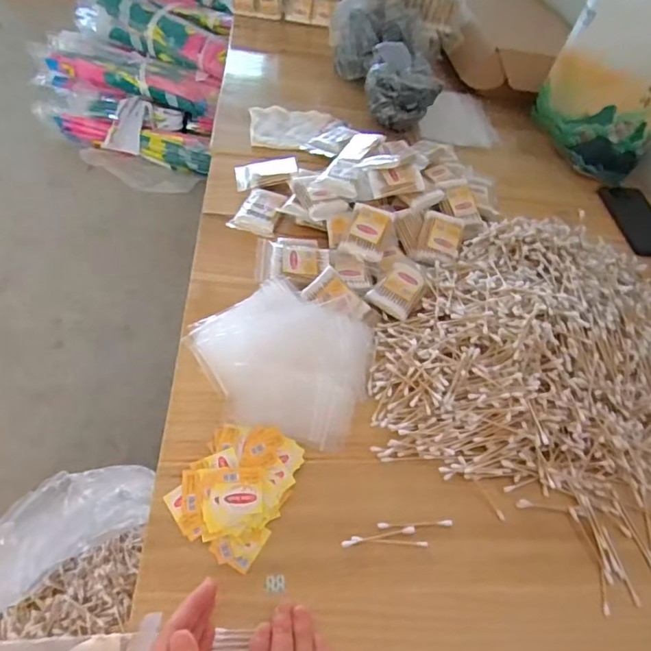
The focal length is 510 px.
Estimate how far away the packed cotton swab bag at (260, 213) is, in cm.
68.9
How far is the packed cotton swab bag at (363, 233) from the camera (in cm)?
65.0
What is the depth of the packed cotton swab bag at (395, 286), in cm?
61.5
